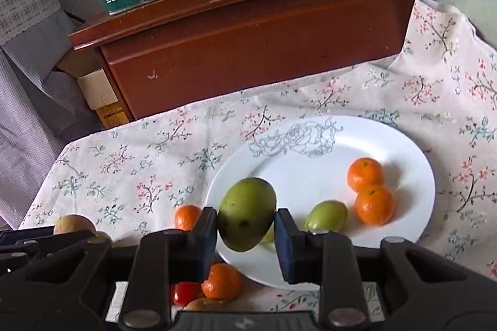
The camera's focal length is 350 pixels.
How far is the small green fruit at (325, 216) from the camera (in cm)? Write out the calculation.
Real size ≈ 3.3 cm
Edge pixels: (306, 216), (348, 216)
Size in the image = 348 − 306 = 42 px
Distance = focal length × real size ÷ size in the image = 350 × 3.3 ÷ 42 = 27.5 cm
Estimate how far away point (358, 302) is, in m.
0.06
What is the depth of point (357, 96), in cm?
41.5
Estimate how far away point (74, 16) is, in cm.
82.7
